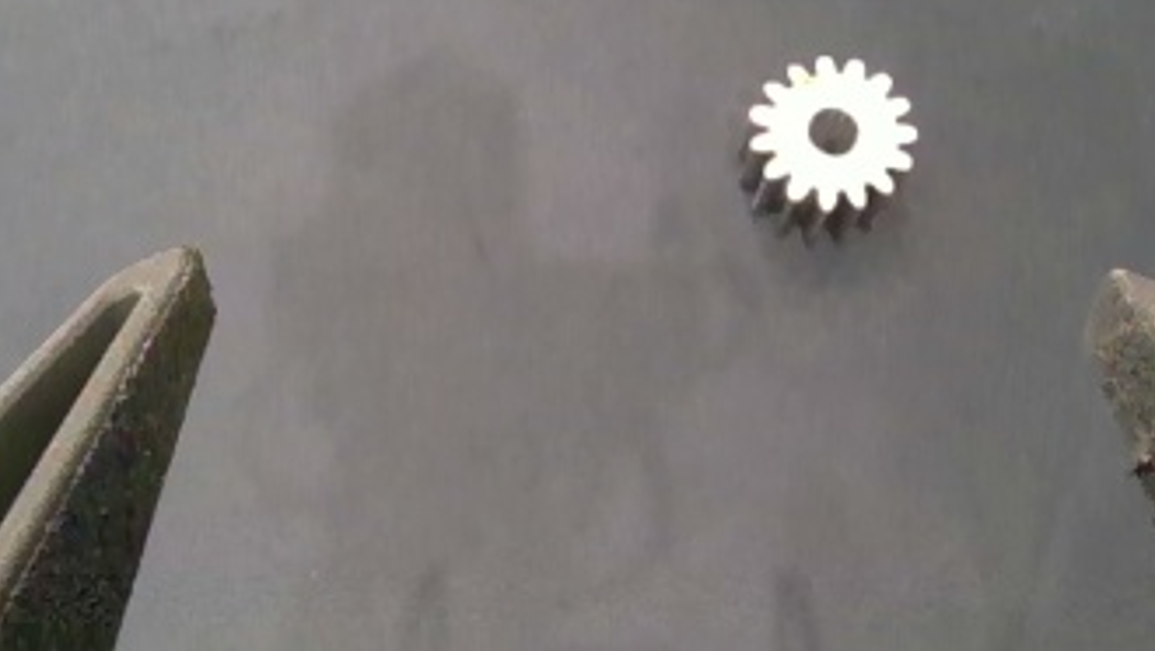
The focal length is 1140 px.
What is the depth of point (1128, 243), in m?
0.369
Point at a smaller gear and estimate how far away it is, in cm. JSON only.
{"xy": [824, 152], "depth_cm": 36.8}
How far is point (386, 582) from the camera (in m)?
0.348
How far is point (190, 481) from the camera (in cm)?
35.6
